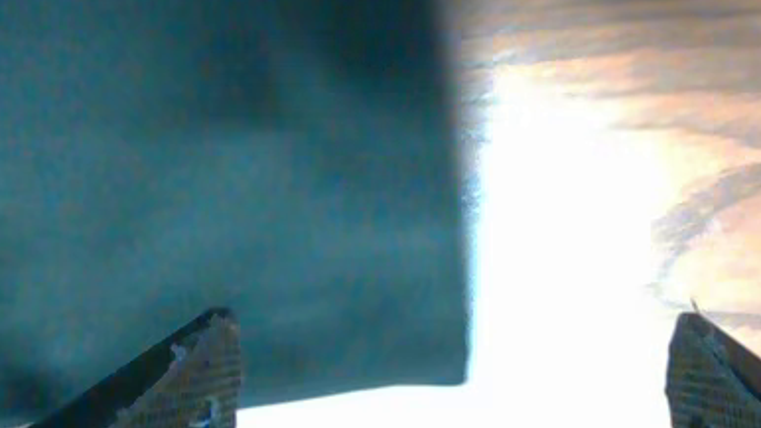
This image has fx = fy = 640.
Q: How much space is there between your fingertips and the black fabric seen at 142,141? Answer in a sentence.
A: The separation between the fingertips and the black fabric seen at 142,141 measures 11.3 cm.
